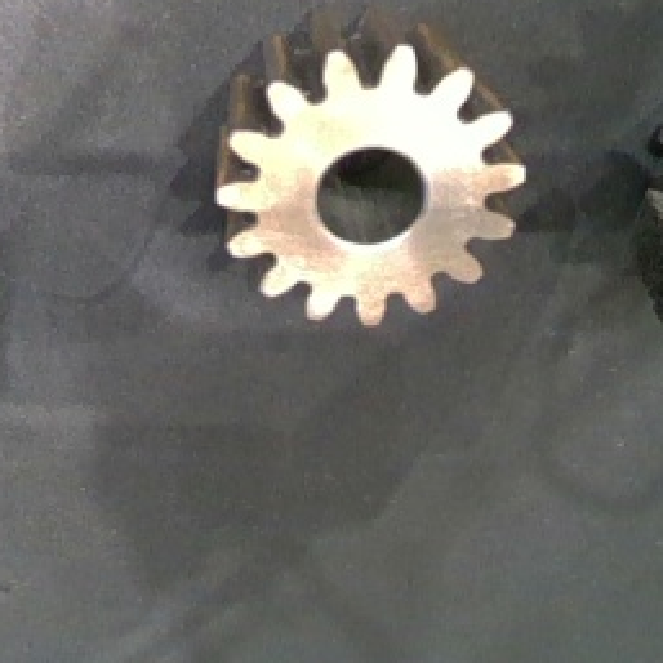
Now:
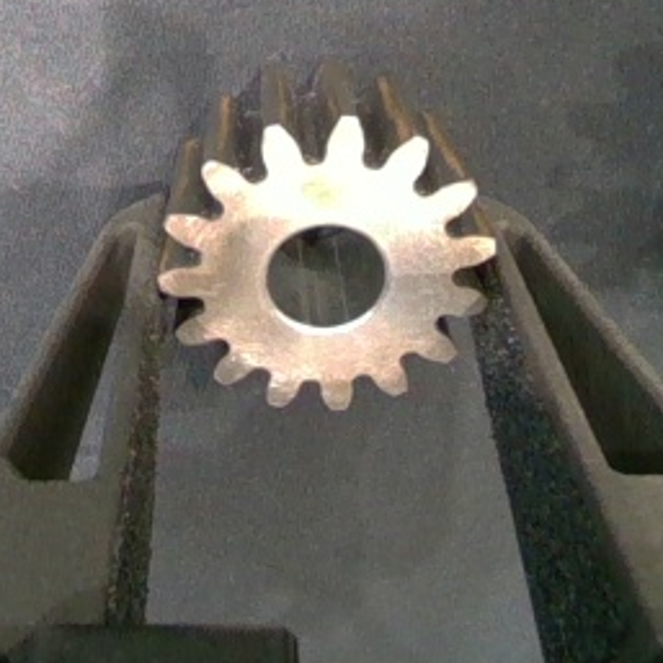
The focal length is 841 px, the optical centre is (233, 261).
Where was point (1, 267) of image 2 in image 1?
[59, 188]
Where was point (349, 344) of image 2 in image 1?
[386, 262]
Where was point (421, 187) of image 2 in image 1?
[463, 114]
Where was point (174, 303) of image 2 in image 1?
[229, 216]
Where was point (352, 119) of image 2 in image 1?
[407, 49]
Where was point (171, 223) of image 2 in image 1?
[235, 139]
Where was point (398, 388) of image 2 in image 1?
[426, 306]
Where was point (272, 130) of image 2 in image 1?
[334, 55]
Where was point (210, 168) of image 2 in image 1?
[275, 89]
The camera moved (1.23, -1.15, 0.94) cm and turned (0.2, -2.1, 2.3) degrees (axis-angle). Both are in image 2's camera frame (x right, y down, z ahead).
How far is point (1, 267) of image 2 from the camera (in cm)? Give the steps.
Match in image 1: (59, 188)
Lens distortion: small
With the camera's turn undone = (59, 188) rotated by (-0.2, 2.1, -2.3) degrees = (88, 198)
Parallax in x = 88 - 1 = 87 px
Pixels from centre = 88 - 233 = -145 px
Depth = (focal length · move right - pixels from centre · move ahead) / parallax = (841 · 1.23 - (-145) · 0.94) / 87 = (1034.43 - (-136.3)) / 87 = 1170.73 / 87 = 13.5 cm
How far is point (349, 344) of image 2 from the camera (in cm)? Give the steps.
Match in image 1: (386, 262)
Lens distortion: small
With the camera's turn undone = (386, 262) rotated by (-0.2, 2.1, -2.3) degrees = (418, 258)
Parallax in y = 258 - 344 = -86 px
Pixels from centre = 258 - 261 = -3 px
Depth = (focal length · move down - pixels from centre · move ahead) / parallax = (841 · (-1.15) - (-3) · 0.94) / (-86) = (-967.15 - (-2.82)) / (-86) = -964.33 / (-86) = 11.2 cm
